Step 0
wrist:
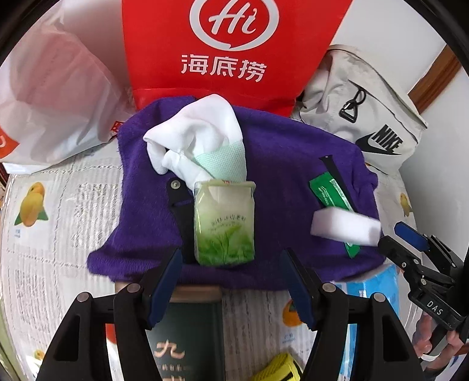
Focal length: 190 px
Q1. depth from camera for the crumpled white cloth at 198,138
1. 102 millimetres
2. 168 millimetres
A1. 2.

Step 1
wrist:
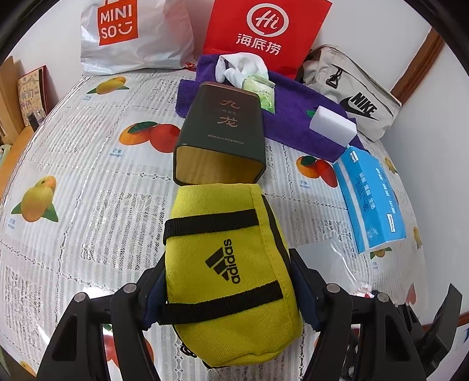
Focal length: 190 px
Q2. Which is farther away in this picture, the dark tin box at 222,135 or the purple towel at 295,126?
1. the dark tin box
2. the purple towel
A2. 2.

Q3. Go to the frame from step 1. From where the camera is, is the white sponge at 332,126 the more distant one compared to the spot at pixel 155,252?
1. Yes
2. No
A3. 1.

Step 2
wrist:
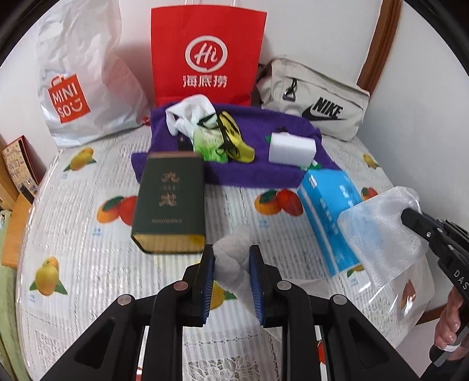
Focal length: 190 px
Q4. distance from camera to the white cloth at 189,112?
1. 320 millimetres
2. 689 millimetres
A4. 1.

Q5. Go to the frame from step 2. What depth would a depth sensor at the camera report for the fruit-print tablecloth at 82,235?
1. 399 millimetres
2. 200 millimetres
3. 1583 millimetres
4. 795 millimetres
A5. 2.

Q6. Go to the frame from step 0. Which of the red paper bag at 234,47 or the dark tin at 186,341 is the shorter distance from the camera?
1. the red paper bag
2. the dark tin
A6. 2.

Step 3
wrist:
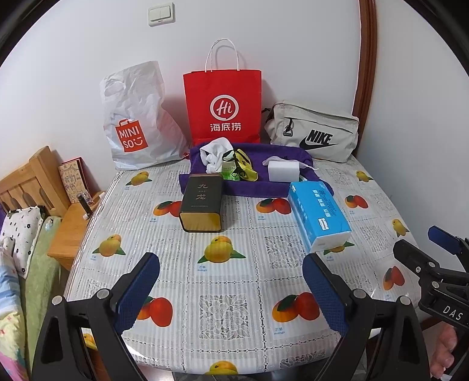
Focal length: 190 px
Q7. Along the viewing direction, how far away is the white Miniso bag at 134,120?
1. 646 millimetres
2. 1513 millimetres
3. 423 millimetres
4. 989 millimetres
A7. 3.

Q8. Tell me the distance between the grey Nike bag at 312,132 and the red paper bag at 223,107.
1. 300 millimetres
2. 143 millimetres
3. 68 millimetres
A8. 1.

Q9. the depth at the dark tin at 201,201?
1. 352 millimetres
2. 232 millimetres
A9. 1.

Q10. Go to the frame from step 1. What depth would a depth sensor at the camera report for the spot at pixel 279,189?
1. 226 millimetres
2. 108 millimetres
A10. 1.

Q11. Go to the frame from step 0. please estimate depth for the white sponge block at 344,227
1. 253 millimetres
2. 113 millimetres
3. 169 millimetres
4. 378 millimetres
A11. 3.

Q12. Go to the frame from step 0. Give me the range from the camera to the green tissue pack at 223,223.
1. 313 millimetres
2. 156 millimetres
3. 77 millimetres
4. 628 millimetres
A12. 2.

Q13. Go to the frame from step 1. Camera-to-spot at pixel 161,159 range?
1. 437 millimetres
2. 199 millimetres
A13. 2.

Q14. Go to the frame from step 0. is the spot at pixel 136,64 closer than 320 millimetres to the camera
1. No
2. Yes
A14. 2.

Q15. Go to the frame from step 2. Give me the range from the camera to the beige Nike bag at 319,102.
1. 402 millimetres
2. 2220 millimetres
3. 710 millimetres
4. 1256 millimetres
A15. 1.

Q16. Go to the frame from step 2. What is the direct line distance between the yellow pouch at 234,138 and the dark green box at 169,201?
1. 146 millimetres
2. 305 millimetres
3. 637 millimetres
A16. 1.

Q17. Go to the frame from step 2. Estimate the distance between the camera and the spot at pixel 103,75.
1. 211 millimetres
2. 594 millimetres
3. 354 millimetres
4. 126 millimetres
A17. 1.

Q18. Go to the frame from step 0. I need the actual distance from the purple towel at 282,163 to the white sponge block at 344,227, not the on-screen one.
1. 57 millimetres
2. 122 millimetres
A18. 2.

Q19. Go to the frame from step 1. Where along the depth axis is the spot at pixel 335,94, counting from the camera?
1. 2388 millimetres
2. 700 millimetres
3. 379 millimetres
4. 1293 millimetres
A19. 3.

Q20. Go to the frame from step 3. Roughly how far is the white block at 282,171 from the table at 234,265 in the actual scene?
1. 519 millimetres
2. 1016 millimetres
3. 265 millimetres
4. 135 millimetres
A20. 3.

